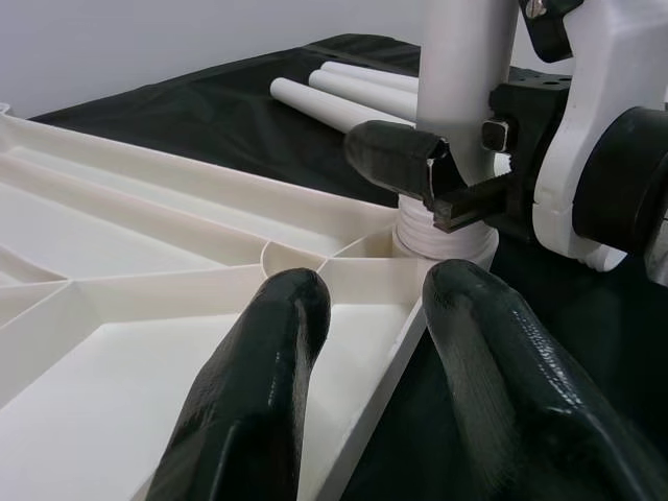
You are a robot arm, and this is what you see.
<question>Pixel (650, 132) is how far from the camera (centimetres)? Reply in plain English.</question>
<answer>I'd estimate 12.5 cm.</answer>
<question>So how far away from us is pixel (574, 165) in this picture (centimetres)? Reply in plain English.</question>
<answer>Approximately 13.2 cm.</answer>
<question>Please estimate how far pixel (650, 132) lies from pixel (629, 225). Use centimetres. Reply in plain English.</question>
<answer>2.9 cm</answer>
